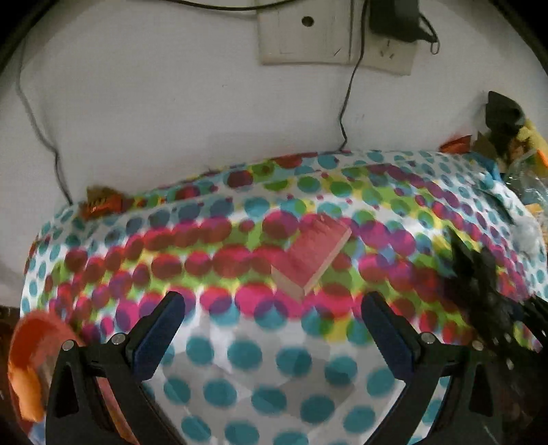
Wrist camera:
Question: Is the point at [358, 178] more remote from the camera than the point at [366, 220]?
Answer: yes

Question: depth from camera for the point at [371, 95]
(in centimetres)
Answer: about 18.3 centimetres

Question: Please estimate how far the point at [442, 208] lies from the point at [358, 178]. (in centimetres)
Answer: about 11.6 centimetres

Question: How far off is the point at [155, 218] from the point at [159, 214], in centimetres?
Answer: about 0.7 centimetres

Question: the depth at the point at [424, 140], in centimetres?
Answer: about 24.4 centimetres

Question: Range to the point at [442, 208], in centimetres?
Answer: about 19.3 centimetres

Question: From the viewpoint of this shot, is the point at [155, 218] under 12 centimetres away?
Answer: no

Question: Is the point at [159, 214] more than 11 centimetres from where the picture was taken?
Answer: yes

